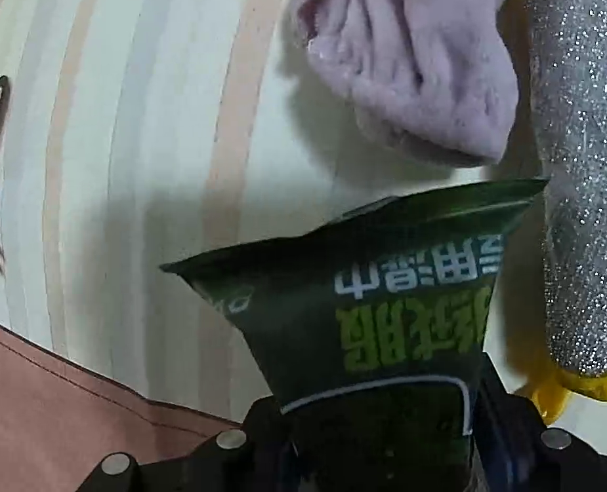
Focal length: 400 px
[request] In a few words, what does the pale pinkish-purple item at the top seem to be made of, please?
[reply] Soft, fuzzy fabric
[request] Out of the striped tablecloth at 125,9 and the surface at 504,401, which one is the farther away?
[reply] the striped tablecloth at 125,9
[request] what depth is the surface at 153,182 at
(in metres) A rough figure will do.
[reply] 0.15 metres
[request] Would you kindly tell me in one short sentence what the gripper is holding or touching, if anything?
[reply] The gripper is holding a dark green packet with printed characters on it.
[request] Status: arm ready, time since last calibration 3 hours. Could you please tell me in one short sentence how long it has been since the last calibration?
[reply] It has been 3 hours since the last calibration.
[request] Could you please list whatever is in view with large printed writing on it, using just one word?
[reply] Packet
